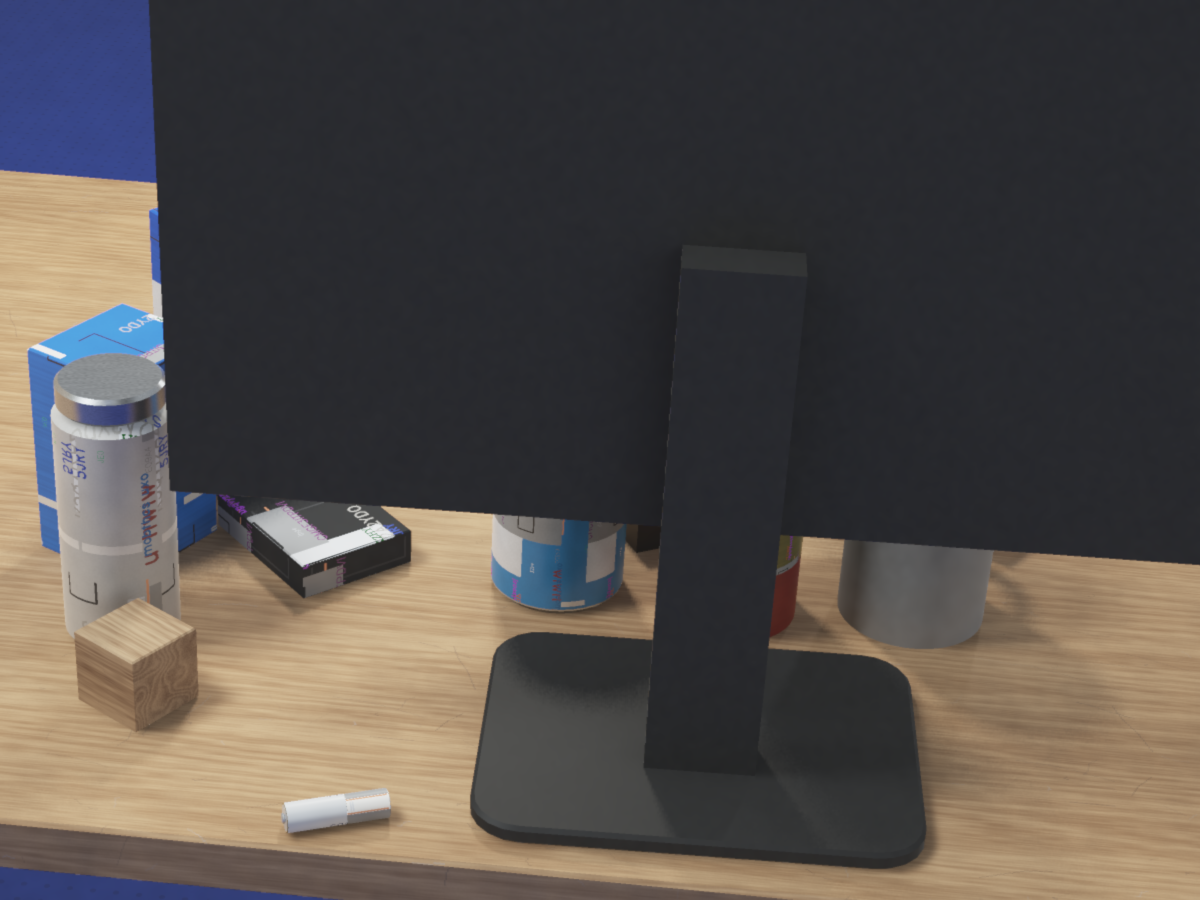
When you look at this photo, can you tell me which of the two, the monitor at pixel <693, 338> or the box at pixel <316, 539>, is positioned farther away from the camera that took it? The box is the more distant one.
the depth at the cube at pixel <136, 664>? The cube at pixel <136, 664> sits about 1.152 meters away.
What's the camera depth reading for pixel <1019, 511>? The camera is 1.100 meters from pixel <1019, 511>.
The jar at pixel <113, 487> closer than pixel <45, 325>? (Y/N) Y
